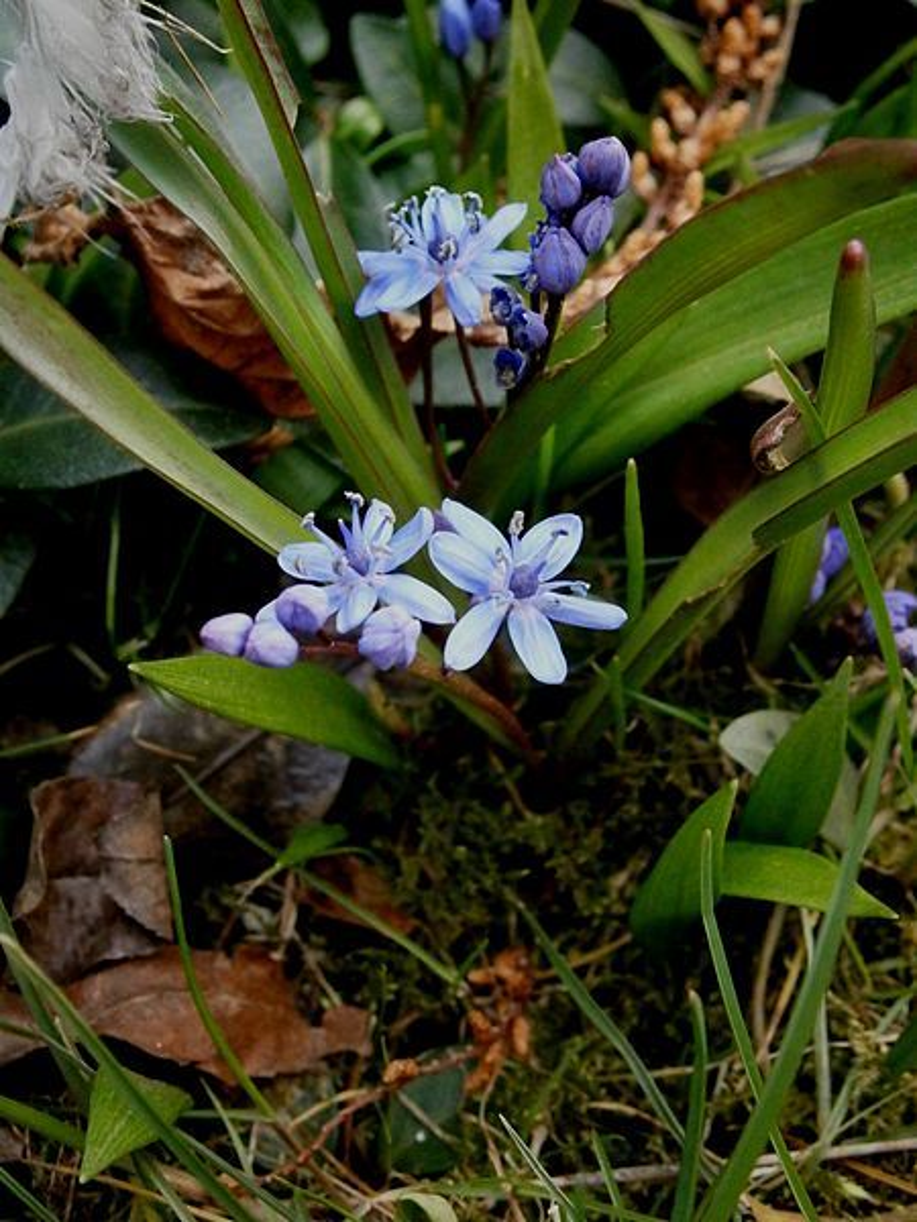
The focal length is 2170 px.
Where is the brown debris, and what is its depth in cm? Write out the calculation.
Pixel: (92, 876)
Edge pixels: (82, 974), (102, 781)
Size in pixels = √((102 - 82)² + (974 - 781)²) = 194 px
Physical size ≈ 2.7 cm
Distance = focal length × physical size / size in pixels = 2170 × 2.7 / 194 = 30.2 cm
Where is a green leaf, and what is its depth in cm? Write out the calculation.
Pixel: (278, 701)
Edge pixels: (137, 662), (388, 736)
Size in pixels = √((388 - 137)² + (736 - 662)²) = 262 px
Physical size ≈ 3.3 cm
Distance = focal length × physical size / size in pixels = 2170 × 3.3 / 262 = 27.3 cm
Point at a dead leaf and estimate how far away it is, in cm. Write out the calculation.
Pixel: (206, 304)
Edge pixels: (129, 204), (294, 416)
Size in pixels = √((294 - 129)² + (416 - 204)²) = 269 px
Physical size ≈ 3.9 cm
Distance = focal length × physical size / size in pixels = 2170 × 3.9 / 269 = 31.5 cm
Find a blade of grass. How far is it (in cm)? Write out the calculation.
Pixel: (742, 1029)
Edge pixels: (706, 838), (803, 1216)
Size in pixels = √((803 - 706)² + (1216 - 838)²) = 390 px
Physical size ≈ 4.4 cm
Distance = focal length × physical size / size in pixels = 2170 × 4.4 / 390 = 24.5 cm
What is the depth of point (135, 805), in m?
0.31
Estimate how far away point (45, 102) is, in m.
0.27
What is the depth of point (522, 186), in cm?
31.3
